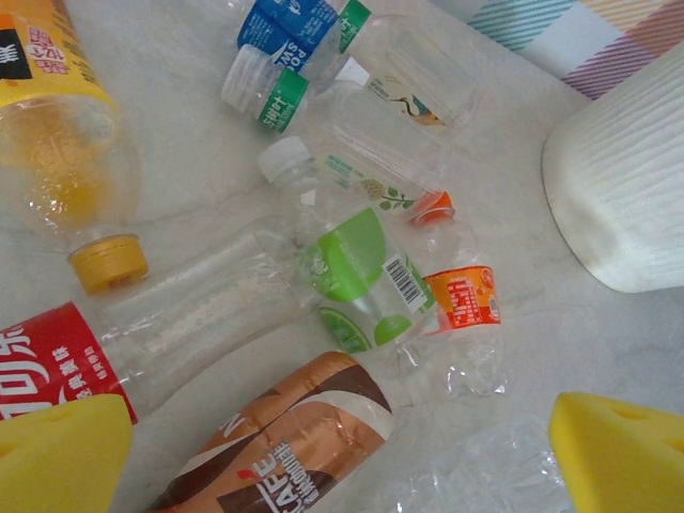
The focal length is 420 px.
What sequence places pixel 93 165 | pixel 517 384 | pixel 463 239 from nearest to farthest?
pixel 93 165 < pixel 463 239 < pixel 517 384

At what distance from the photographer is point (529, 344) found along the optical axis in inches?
14.74

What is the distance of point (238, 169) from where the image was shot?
0.28m

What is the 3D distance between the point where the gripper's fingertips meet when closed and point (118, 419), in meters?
0.05

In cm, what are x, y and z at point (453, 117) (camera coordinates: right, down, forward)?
(9.8, -11.7, 34.7)

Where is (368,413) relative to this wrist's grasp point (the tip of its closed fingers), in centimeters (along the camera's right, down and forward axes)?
(1.5, 4.2, 11.7)

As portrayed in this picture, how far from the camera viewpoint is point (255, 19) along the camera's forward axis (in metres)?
0.27

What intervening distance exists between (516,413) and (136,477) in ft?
0.93

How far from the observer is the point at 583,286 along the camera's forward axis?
44.1cm

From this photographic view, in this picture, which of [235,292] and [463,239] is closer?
[235,292]

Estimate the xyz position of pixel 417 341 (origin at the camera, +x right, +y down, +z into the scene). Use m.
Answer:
(0.048, 0.049, 0.247)

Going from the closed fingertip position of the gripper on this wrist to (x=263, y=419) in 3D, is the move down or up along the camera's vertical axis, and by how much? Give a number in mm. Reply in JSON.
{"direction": "down", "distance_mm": 42}

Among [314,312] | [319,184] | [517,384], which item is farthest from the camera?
[517,384]

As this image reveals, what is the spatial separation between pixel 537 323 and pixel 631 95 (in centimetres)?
23.4

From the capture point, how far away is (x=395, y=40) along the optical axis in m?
0.33

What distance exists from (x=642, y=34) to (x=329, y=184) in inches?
19.57

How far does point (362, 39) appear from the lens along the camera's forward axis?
0.32m

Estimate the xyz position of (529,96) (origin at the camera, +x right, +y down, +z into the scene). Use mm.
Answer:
(234, -195, 503)

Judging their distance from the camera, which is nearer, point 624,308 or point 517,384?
point 517,384

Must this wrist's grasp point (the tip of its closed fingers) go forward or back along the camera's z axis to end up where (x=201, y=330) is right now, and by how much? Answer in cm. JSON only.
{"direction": "forward", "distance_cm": 10.1}

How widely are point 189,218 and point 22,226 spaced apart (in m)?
0.08

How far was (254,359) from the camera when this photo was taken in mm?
252

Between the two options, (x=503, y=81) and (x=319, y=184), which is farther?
(x=503, y=81)

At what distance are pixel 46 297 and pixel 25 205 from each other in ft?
0.17

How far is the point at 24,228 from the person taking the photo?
0.21 meters

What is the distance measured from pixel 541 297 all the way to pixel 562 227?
94 mm

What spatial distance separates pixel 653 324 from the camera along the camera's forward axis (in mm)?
489
